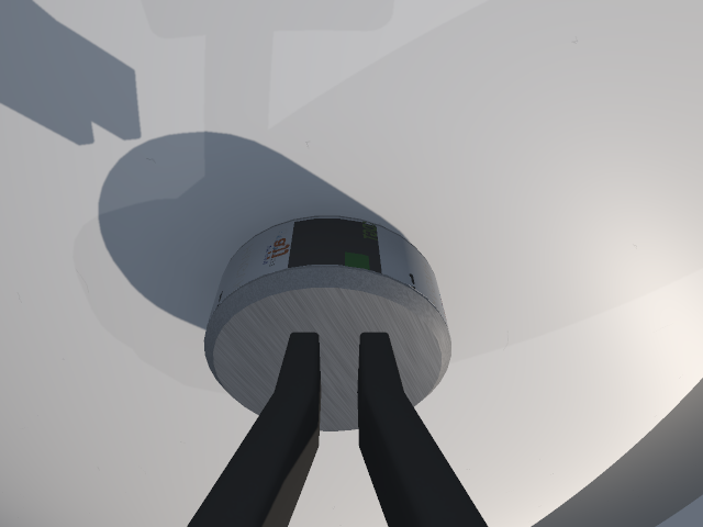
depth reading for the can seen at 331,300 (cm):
12.5
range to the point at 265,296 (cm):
12.4
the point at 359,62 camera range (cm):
11.8
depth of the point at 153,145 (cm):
13.0
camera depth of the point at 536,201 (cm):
14.7
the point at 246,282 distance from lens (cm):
12.8
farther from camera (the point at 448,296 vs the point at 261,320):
point at 448,296
